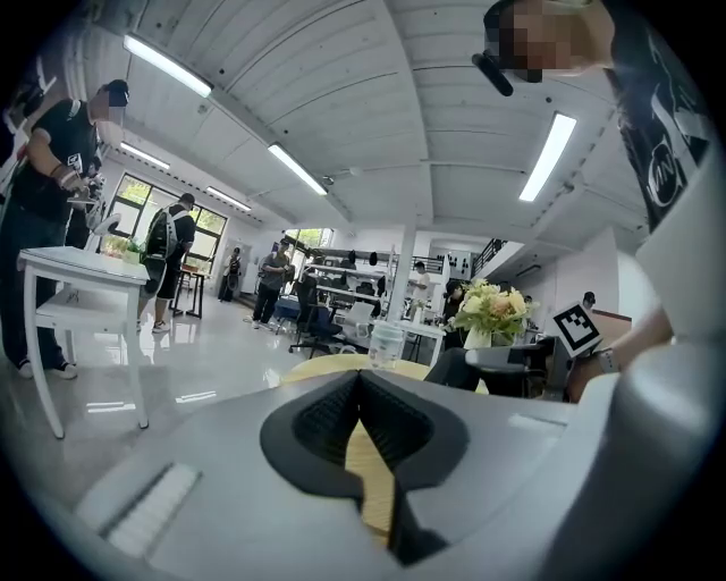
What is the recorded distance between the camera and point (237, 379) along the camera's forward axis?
55.27 inches

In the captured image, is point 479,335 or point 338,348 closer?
point 479,335

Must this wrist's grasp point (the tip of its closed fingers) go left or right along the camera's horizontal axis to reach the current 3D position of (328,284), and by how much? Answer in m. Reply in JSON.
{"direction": "left", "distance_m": 0.655}

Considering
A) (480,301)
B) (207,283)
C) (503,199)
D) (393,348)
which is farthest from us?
(207,283)

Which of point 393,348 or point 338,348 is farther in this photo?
point 338,348

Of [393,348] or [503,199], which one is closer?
[393,348]

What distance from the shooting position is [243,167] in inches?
102.47

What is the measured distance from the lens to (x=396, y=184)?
2664mm

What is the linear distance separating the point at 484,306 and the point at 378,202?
3.55 m

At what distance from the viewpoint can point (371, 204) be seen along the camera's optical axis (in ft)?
11.57

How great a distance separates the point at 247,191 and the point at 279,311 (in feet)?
10.28

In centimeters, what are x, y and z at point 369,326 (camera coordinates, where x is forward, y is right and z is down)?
(284.2, 17.9, 64.5)

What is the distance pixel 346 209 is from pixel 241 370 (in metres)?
3.83

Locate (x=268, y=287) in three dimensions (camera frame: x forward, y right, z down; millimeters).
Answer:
(3103, -1751, -9)

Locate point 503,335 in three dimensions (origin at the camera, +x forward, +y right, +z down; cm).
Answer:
(33.8, 35.2, 11.5)

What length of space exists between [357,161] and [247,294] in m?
4.94

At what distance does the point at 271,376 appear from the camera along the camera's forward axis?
166.0 centimetres

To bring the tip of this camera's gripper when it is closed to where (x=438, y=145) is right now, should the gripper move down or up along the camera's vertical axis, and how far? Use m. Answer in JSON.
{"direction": "up", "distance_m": 1.845}

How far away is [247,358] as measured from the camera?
1867mm

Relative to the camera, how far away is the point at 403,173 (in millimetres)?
2351

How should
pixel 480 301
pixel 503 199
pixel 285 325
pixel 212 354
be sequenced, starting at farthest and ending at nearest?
pixel 285 325, pixel 503 199, pixel 212 354, pixel 480 301

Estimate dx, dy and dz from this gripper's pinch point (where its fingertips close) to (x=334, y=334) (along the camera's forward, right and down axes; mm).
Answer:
(2215, -350, 590)

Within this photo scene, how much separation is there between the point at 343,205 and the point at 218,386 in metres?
3.98

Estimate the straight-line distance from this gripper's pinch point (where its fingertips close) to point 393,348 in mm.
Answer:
406

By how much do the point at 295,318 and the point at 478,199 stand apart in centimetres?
377.8

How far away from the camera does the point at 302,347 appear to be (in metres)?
2.60

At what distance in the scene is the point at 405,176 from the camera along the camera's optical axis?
241.2cm
